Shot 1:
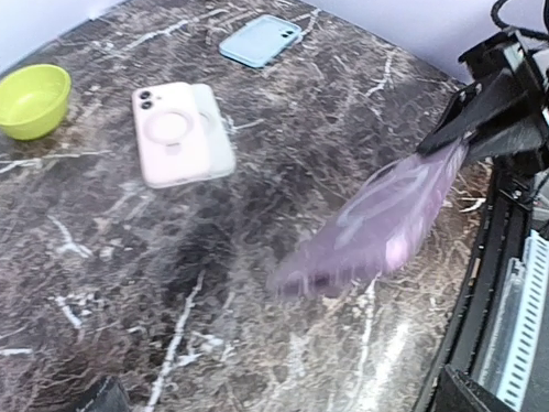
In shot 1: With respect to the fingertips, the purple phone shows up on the right side of the frame.
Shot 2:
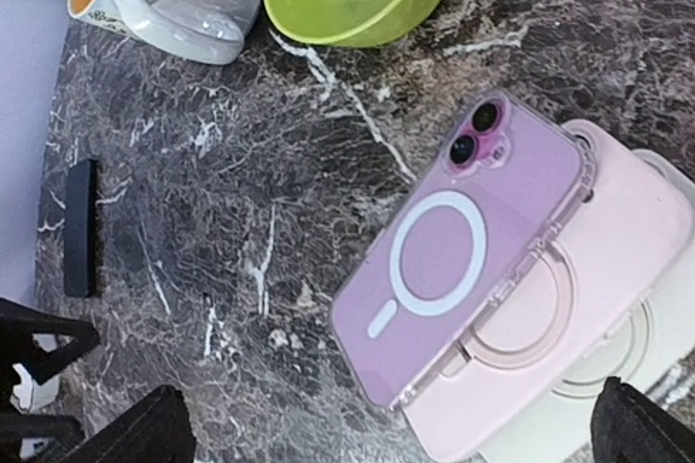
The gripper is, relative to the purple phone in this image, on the left.
